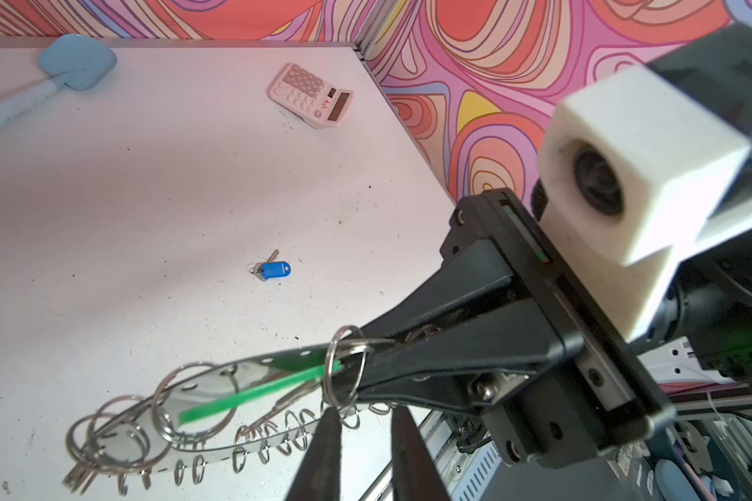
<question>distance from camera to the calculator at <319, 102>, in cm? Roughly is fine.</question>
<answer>I'd say 70 cm.</answer>
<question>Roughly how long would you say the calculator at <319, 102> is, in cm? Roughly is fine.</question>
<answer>About 15 cm, I think.</answer>
